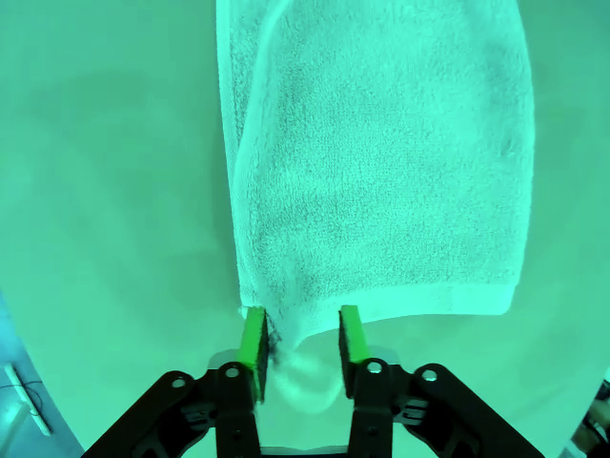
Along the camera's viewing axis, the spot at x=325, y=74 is 15.9 centimeters out.
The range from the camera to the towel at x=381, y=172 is 17.9 centimeters.
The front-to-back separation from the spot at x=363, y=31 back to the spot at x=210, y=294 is 3.9 centimeters.
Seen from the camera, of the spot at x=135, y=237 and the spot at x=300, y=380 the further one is the spot at x=300, y=380.
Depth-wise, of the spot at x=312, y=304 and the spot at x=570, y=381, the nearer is the spot at x=312, y=304.
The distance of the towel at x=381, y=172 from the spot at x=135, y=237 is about 13.8 centimeters.
